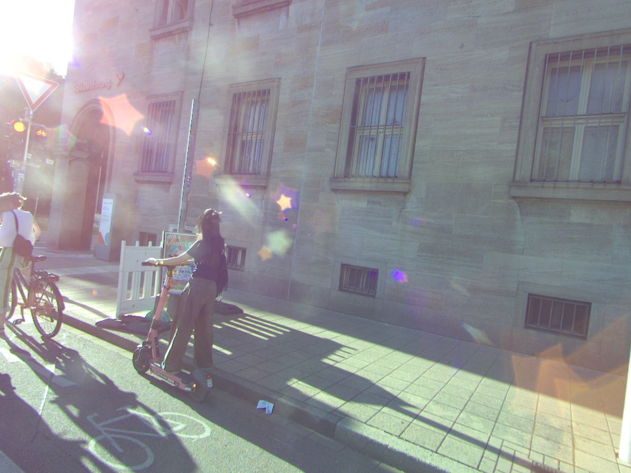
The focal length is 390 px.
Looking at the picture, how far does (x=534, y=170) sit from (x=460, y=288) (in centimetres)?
216

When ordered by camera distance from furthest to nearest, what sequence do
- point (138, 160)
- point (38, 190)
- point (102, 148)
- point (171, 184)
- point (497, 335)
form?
1. point (38, 190)
2. point (102, 148)
3. point (138, 160)
4. point (171, 184)
5. point (497, 335)

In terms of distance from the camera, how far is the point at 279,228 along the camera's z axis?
863 centimetres

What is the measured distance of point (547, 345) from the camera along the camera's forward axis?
227 inches

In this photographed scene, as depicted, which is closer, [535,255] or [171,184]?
[535,255]

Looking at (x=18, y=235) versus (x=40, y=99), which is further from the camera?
(x=40, y=99)

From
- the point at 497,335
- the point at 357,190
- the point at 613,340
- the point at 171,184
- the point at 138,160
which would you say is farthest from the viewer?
the point at 138,160

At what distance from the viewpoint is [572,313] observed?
5.76 metres

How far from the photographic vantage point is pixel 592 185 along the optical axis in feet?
19.2

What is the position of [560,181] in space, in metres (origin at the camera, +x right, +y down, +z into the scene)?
(3.77, -0.82, 5.90)

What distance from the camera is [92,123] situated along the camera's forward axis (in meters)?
13.9

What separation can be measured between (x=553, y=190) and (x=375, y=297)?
3.43 m

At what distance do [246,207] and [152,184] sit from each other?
12.1ft

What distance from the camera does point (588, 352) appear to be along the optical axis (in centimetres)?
547

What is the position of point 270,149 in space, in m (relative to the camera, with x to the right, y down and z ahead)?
(-1.02, -1.90, 8.93)

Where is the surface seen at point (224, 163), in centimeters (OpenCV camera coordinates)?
(-220, -170, 959)

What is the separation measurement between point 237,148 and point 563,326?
304 inches

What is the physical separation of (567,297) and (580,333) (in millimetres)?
557

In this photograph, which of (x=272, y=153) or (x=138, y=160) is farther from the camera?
(x=138, y=160)

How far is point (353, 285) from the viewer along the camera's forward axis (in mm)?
7816

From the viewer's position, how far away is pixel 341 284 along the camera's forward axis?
780 centimetres

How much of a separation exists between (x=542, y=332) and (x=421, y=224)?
2.50 m

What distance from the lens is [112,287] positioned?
829 cm
